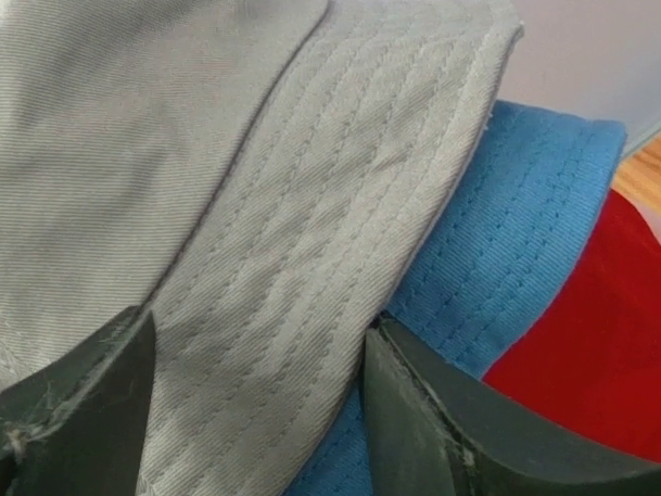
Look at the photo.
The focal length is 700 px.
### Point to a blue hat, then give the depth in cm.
(529,224), 14.2 centimetres

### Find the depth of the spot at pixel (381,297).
14.0 centimetres

